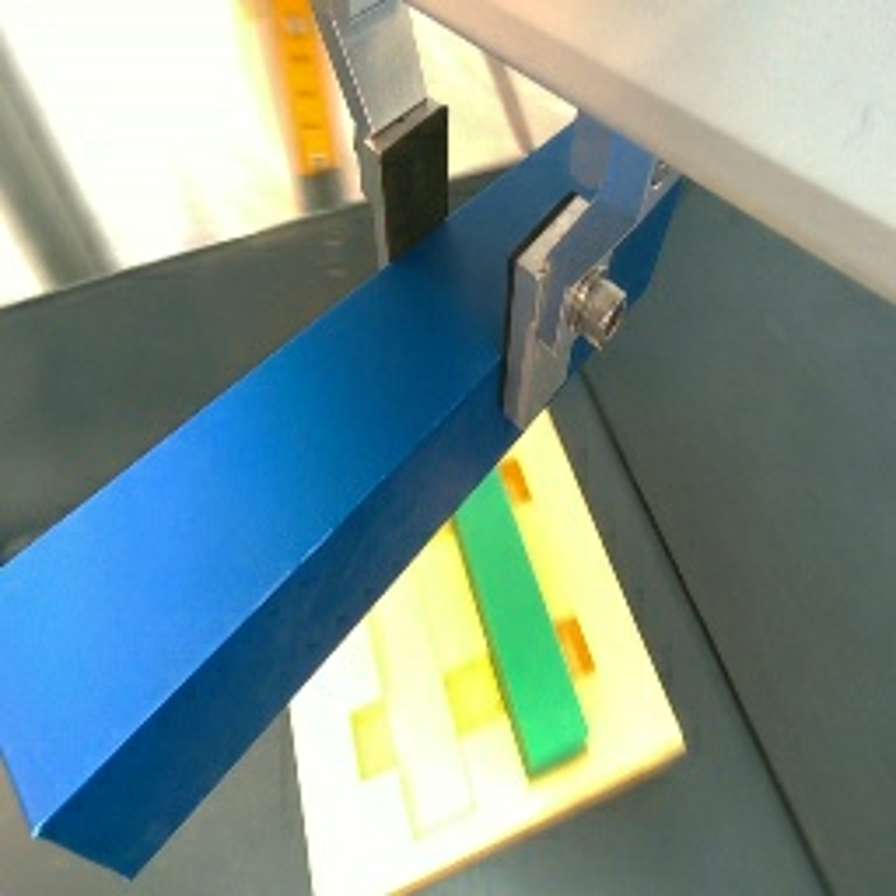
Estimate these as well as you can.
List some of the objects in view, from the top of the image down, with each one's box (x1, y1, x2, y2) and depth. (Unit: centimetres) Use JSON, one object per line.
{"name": "yellow wooden board", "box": [290, 413, 686, 896], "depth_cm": 32.9}
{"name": "green rectangular block", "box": [455, 472, 588, 777], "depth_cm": 31.4}

